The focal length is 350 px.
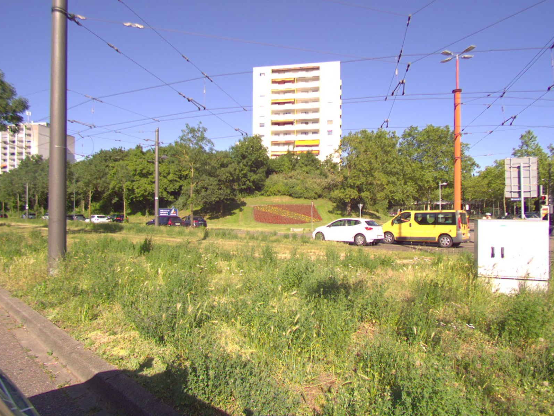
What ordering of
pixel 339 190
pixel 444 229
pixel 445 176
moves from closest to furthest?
pixel 444 229, pixel 339 190, pixel 445 176

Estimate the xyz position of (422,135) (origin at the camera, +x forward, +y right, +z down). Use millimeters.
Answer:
(72412, 30230, -14778)

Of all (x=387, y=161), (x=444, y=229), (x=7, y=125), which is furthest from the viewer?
(x=387, y=161)

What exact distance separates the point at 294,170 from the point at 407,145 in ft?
95.6

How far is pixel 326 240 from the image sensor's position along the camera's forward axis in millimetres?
19515

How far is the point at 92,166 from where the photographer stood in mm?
37543

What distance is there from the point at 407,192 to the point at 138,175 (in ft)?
165

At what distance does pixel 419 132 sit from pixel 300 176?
33.2m

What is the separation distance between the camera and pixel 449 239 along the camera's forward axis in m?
17.9

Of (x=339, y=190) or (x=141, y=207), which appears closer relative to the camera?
(x=339, y=190)

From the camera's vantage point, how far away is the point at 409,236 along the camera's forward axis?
1932 cm

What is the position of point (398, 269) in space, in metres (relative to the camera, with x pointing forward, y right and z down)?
(9.24, 3.24, 1.60)

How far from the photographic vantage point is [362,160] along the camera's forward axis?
44371mm

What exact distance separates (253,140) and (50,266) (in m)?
47.1

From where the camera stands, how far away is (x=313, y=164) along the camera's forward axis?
62968 mm

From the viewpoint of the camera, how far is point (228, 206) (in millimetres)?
51712

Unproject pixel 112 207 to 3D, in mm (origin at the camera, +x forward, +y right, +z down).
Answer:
(63524, -30576, -81)

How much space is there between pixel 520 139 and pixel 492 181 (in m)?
13.3

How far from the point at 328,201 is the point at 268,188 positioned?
31.1 feet

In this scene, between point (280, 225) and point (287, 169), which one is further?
point (287, 169)

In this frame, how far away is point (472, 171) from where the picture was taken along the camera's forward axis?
71388 millimetres

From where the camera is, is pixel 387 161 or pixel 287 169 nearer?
pixel 287 169

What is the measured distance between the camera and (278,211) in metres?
48.1
